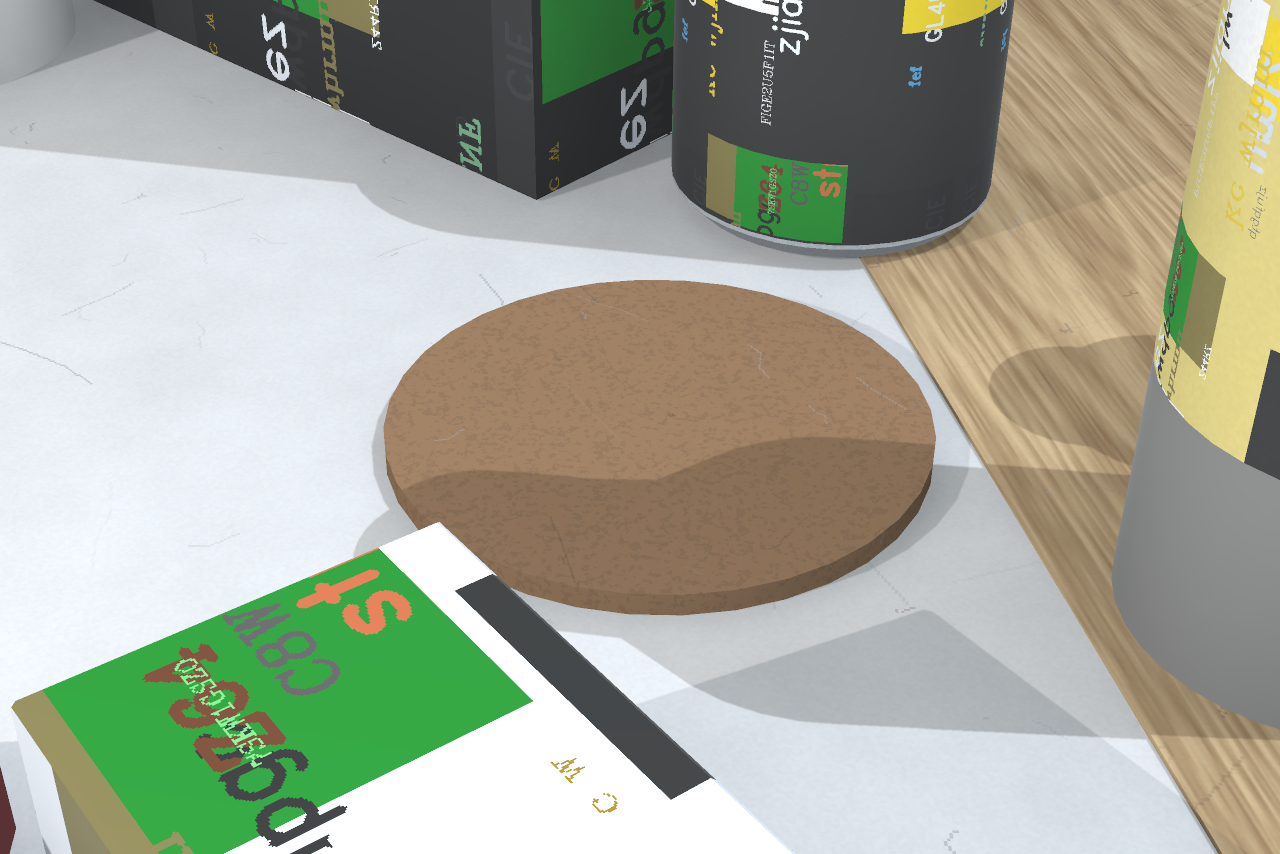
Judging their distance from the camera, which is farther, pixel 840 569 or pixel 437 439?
pixel 437 439

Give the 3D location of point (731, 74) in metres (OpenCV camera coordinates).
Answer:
(0.017, -0.066, 0.354)

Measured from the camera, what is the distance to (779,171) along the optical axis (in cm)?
35.9

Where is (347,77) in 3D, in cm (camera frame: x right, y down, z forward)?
(-6.5, -7.7, 41.7)

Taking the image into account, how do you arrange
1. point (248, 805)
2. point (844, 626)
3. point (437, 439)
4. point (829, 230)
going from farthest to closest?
point (829, 230) > point (437, 439) > point (844, 626) > point (248, 805)

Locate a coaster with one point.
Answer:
[661, 446]

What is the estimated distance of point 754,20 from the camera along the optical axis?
345mm

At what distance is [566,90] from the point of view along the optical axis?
38.4 centimetres

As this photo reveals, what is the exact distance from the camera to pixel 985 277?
0.365 m

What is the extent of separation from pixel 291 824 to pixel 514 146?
22.0 cm

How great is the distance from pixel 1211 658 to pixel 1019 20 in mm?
246

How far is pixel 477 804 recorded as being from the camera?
194 millimetres

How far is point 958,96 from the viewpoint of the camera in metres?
0.354

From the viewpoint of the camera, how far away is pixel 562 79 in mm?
382

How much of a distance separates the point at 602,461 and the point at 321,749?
116 mm

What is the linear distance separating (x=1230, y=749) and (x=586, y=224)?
6.94 inches

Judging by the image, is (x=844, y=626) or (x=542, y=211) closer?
(x=844, y=626)

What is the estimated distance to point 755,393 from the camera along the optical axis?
32.6 centimetres
